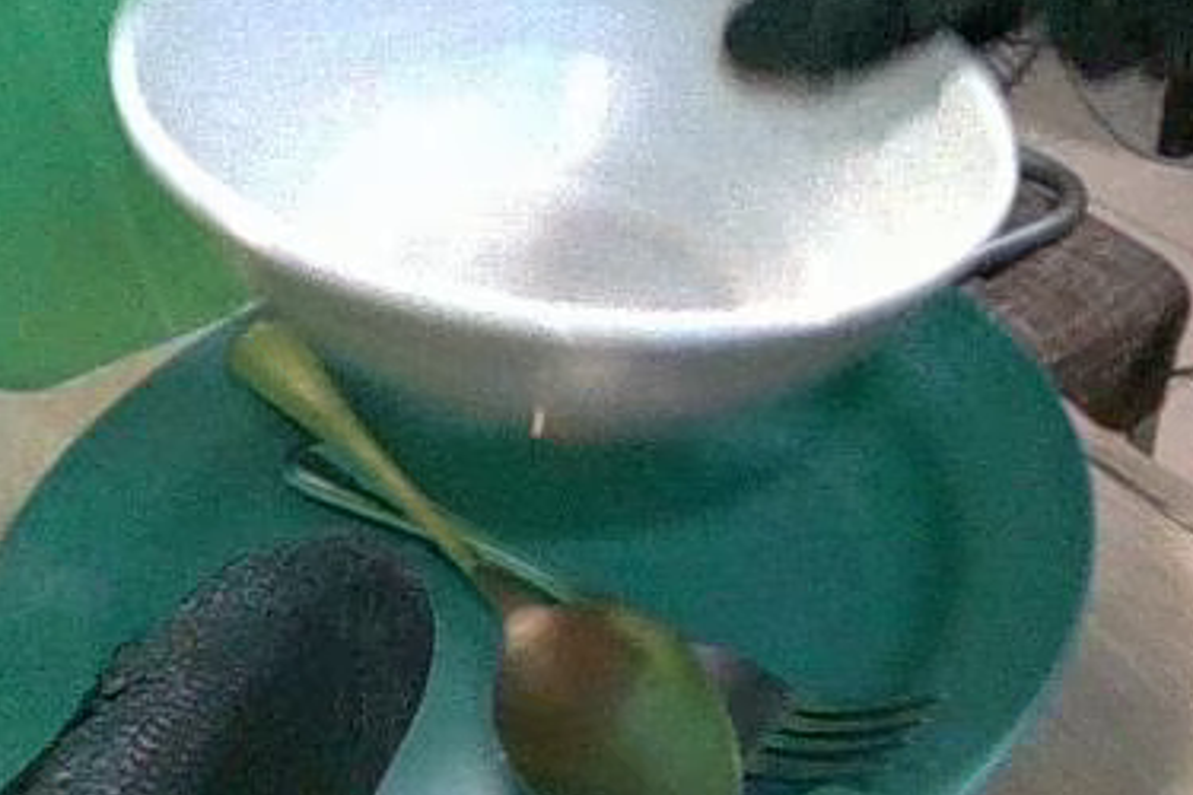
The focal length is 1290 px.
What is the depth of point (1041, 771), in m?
0.239
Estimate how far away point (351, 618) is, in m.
0.086
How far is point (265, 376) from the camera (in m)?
0.305
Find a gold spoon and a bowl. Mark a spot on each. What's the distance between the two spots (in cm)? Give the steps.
Gold spoon: pixel (612, 713), depth: about 23.8 cm
Bowl: pixel (469, 138), depth: about 30.9 cm
Gap across the image: about 13.2 cm
Depth gap = 30.9 - 23.8 = 7.1 cm
Total distance = sqrt(gap across the image^2 + depth gap^2) = sqrt(13.2^2 + 7.1^2) = 15.0 cm
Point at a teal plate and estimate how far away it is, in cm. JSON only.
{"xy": [879, 529], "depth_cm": 27.9}
